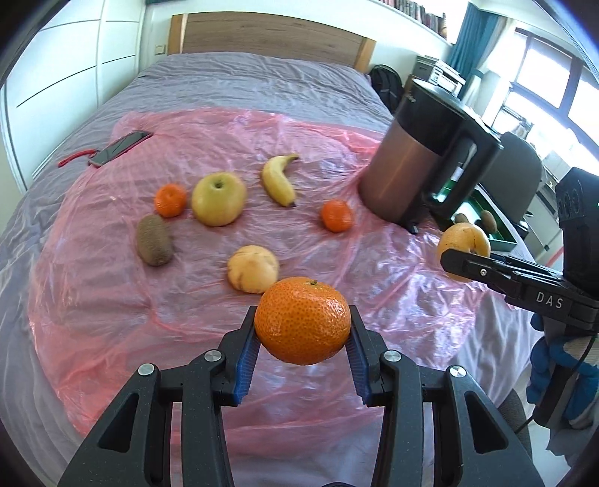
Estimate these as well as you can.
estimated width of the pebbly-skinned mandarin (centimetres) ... 4.1
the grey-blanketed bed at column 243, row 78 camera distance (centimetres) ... 84.1
